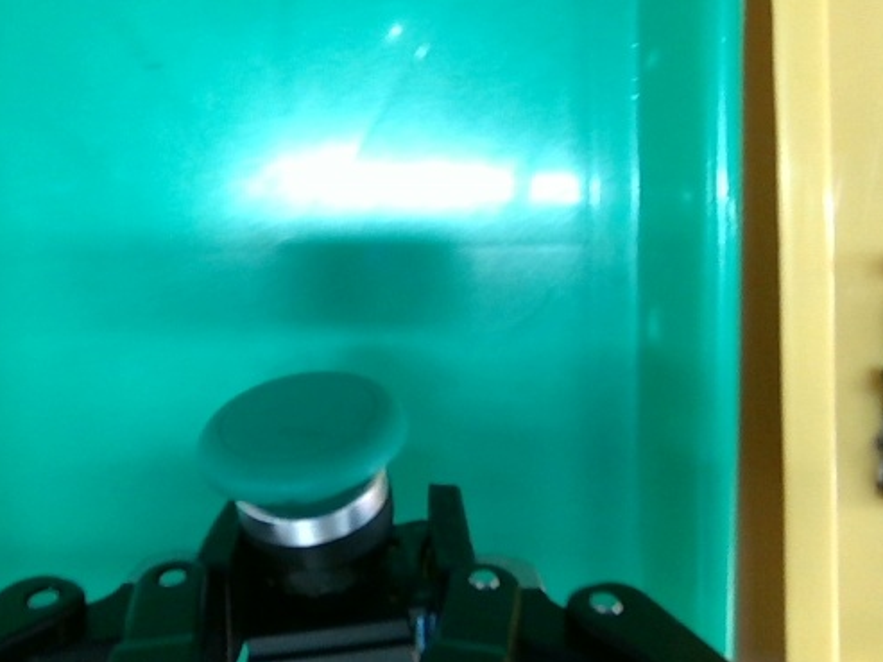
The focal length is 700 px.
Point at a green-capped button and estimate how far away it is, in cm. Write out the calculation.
Position in the image: (298, 441)
Endpoints: (205, 471), (397, 408)
Apparent size = √((397 − 205)² + (471 − 408)²) = 202 px
True size ≈ 3.8 cm
Depth = focal length × true size / apparent size = 700 × 3.8 / 202 = 13.2 cm
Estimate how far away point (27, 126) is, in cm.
20.8
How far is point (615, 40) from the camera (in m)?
0.207
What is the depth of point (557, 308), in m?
0.212
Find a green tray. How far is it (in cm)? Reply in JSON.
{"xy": [199, 120], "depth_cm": 20.8}
